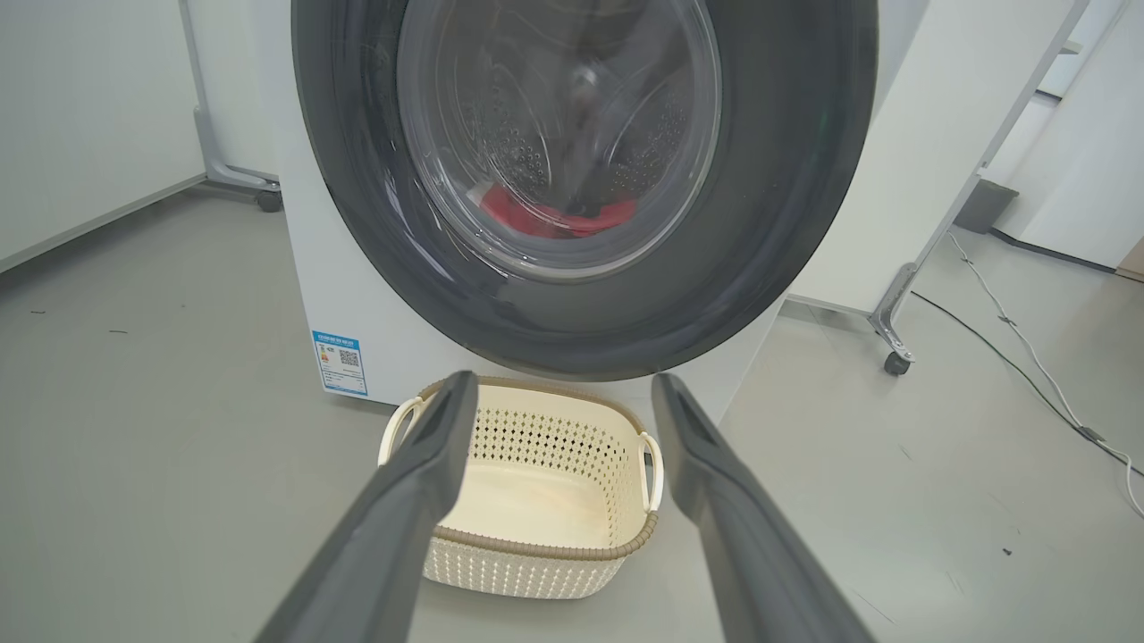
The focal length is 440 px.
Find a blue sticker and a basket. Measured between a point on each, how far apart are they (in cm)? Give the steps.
Blue sticker: at (340, 351), depth ≈ 60.7 cm
Basket: at (542, 519), depth ≈ 59.0 cm
Difference in the image plane ≈ 36.3 cm
Depth difference = 60.7 - 59.0 = 1.7 cm
Distance = √(difference in the image plane² + depth difference²) = √(36.3² + 1.7²) = 36.3 cm
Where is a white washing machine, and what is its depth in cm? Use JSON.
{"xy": [569, 162], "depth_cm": 49.3}
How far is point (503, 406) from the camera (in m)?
0.595
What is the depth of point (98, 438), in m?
0.550
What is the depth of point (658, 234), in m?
0.443
